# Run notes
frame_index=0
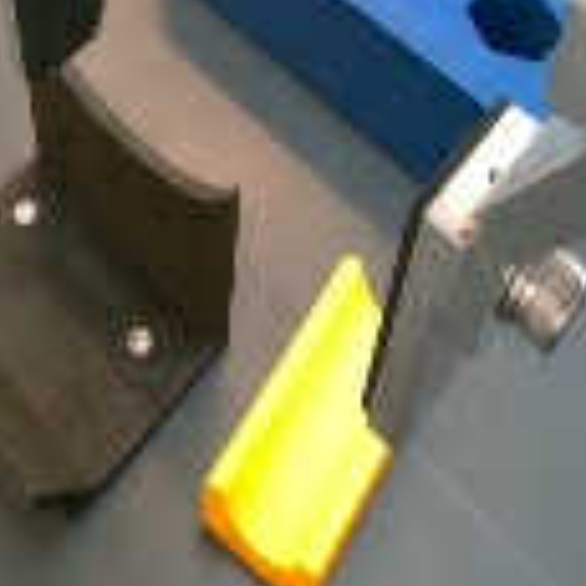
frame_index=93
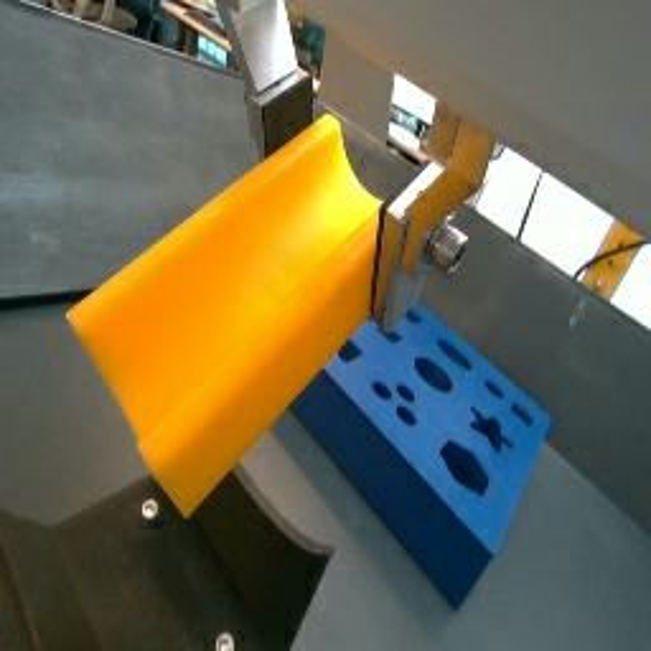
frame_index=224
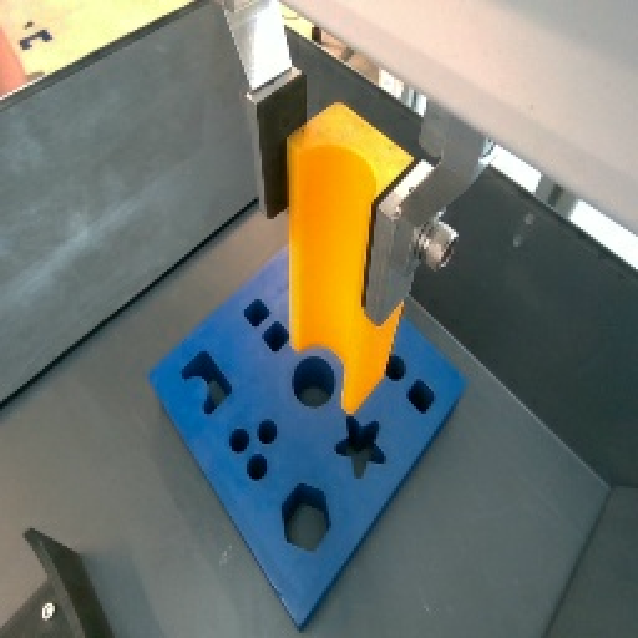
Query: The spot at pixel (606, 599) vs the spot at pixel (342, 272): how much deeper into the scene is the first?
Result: Roughly 0.156m
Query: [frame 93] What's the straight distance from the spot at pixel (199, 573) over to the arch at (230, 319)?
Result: Roughly 0.162m
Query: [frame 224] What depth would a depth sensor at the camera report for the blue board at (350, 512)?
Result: Roughly 0.332m
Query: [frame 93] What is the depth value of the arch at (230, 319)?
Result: Roughly 0.115m
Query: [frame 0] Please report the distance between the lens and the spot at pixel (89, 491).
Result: Roughly 0.293m
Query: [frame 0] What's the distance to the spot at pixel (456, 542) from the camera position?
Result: Roughly 0.315m
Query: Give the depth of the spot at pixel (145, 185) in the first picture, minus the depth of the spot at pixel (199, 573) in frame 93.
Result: 0.087m
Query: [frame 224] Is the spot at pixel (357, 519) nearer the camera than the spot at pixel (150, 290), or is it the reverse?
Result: The spot at pixel (357, 519)
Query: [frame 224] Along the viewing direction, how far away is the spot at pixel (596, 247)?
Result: Roughly 0.332m
